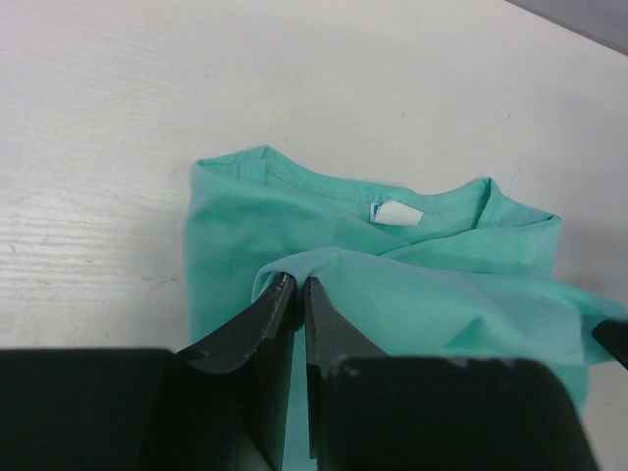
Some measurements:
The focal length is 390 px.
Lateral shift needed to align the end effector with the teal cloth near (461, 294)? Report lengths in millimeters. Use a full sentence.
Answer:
The lateral move that lines the hand up with the teal cloth near (461, 294) is 83 millimeters right.
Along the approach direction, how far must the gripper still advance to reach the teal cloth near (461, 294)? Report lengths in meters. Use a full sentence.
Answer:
The approach depth from the fingertips to the teal cloth near (461, 294) is about 0.025 meters.
